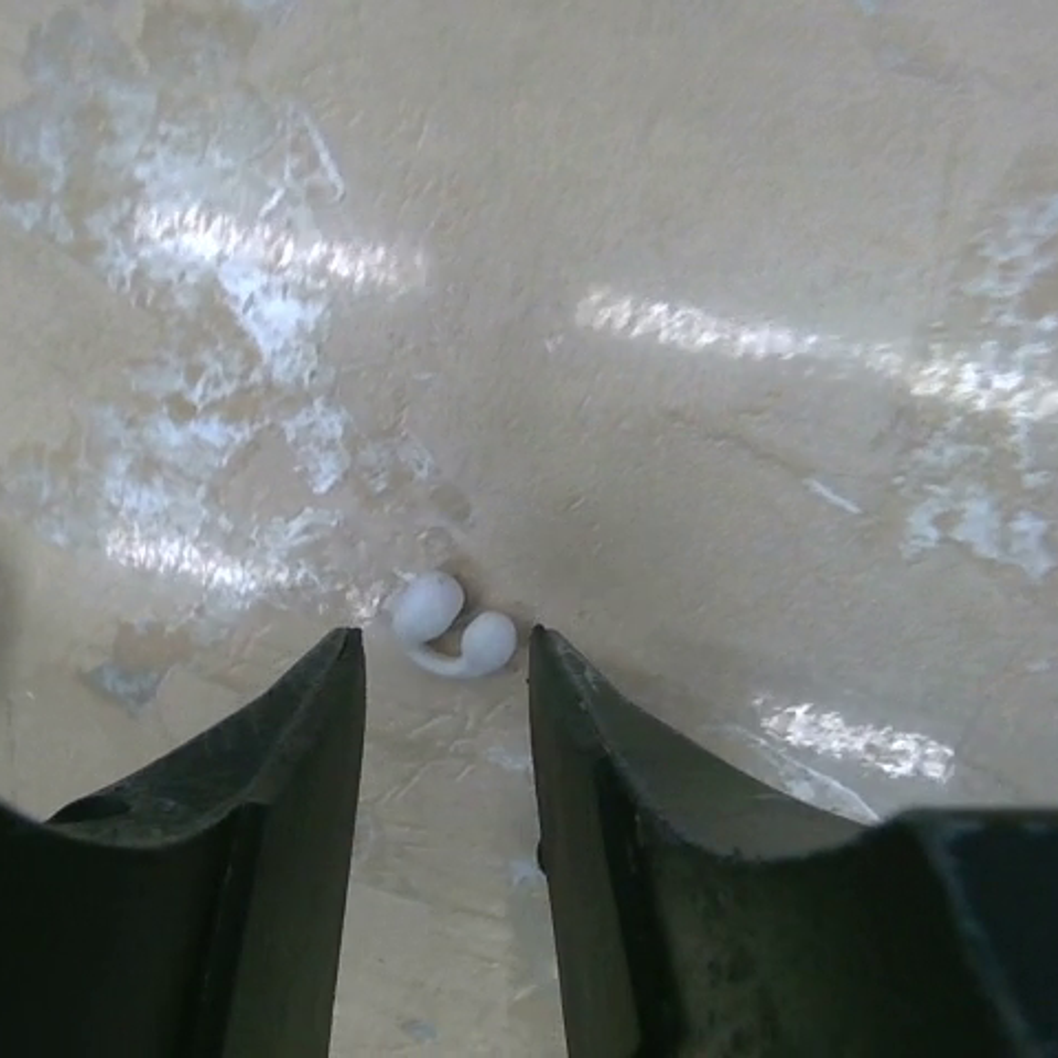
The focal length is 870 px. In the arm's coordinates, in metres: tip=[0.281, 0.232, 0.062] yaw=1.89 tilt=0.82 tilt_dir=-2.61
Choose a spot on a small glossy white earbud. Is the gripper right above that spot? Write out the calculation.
Small glossy white earbud: at (426, 607)
Spot straight below the gripper: (495, 601)
Gap right in the picture: about -0.014 m
Gap up in the picture: about -0.001 m
Picture right, in the arm's axes = (cos(yaw), sin(yaw)) = (cos(1.89), sin(1.89)) = (-0.314, 0.949)
Picture up, in the arm's axes = (-sin(yaw), cos(yaw)) = (-0.949, -0.314)
Move = gap right * picture right + gap up * picture up = -0.014 * (-0.314, 0.949) + (-0.001) * (-0.949, -0.314) = (0.005, -0.013) m
New position = tip + move = (0.281, 0.232) + (0.005, -0.013) = (0.286, 0.219) m
Length of the move = sqrt(0.005^2 + (-0.013)^2) = 0.014 m
Lined up (within 0.02 m)? 0.014 < 0.02, so yes
